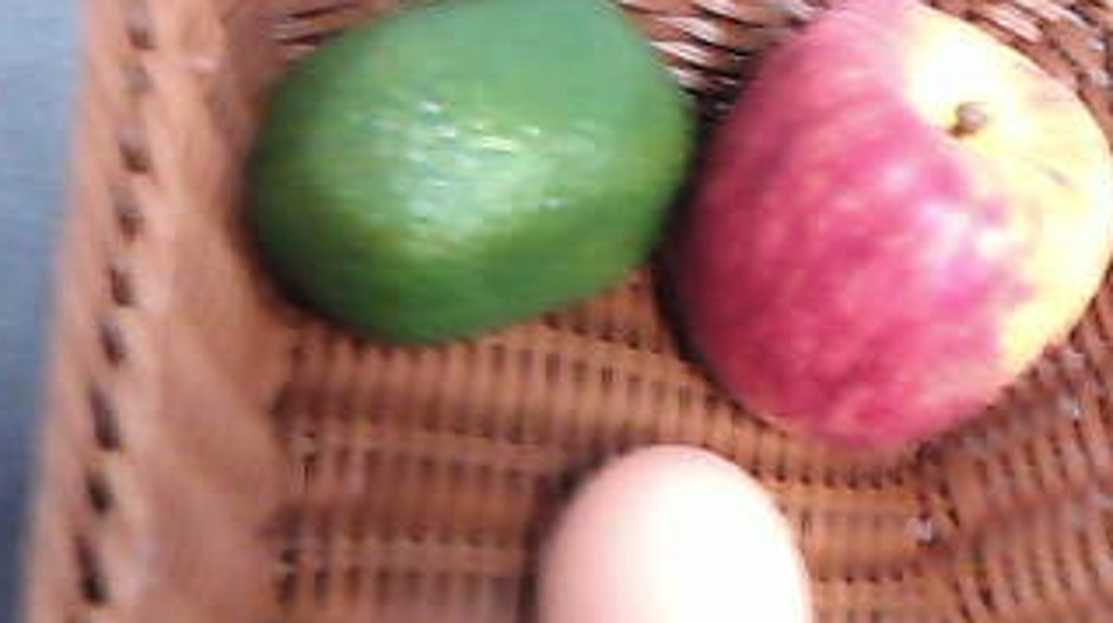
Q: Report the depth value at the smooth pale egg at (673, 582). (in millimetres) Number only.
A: 246
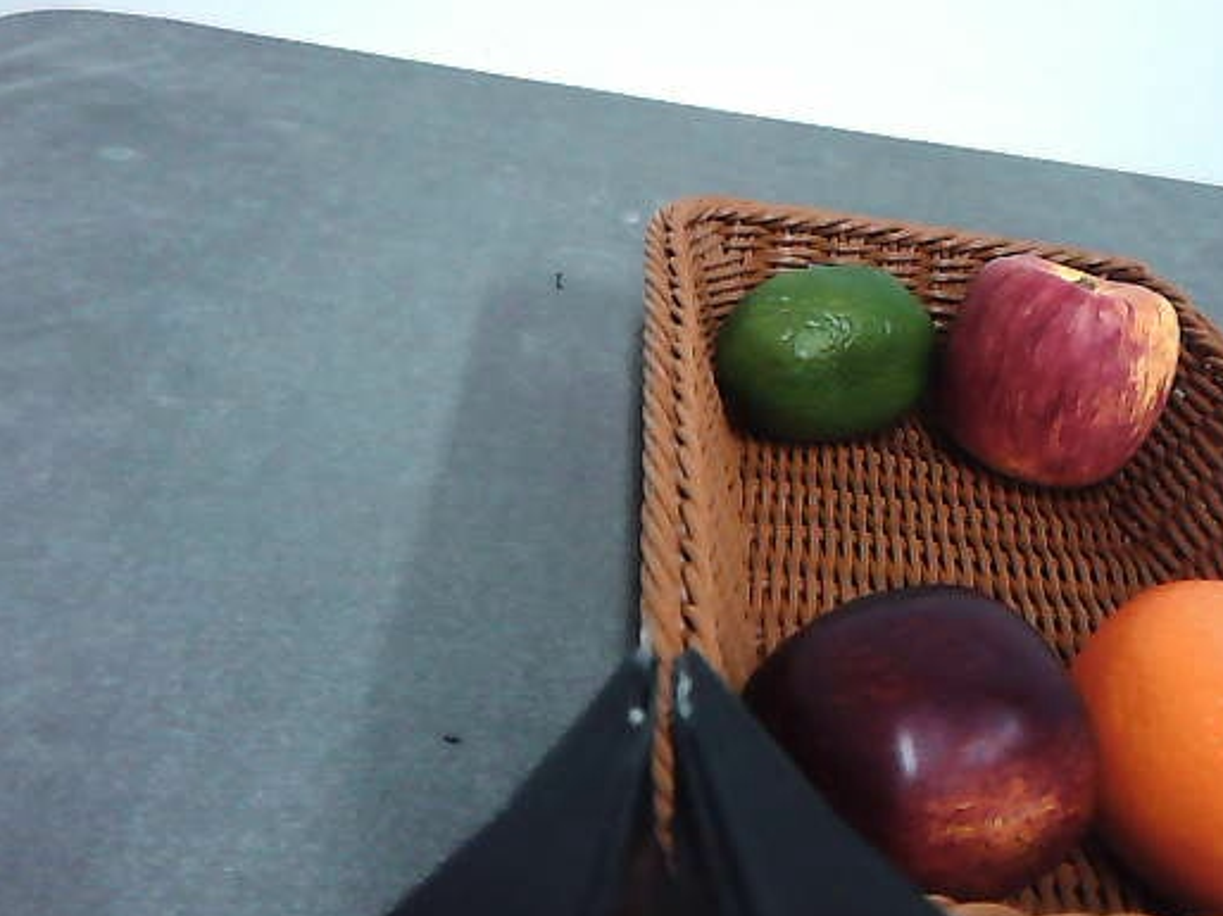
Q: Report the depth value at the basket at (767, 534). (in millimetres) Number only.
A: 322
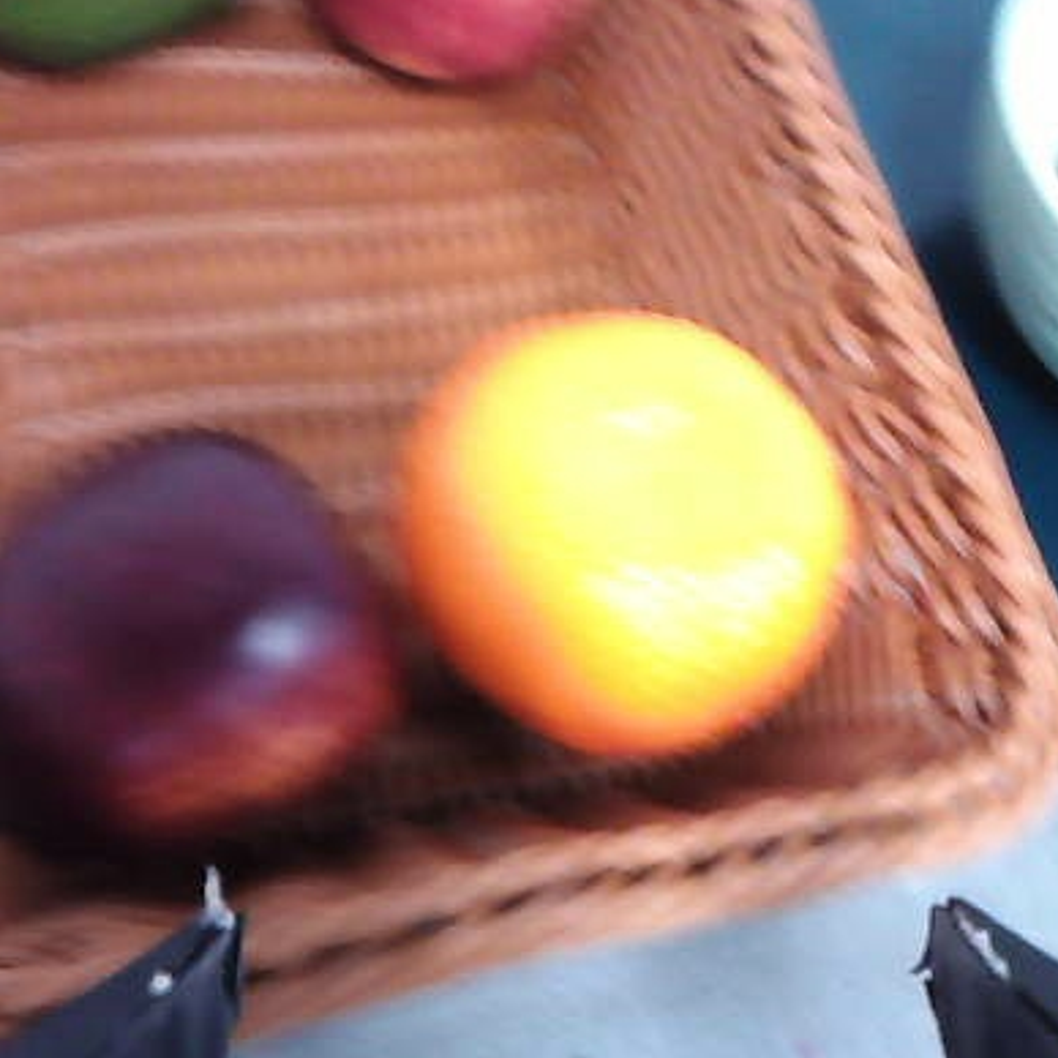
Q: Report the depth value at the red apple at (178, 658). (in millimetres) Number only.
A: 169
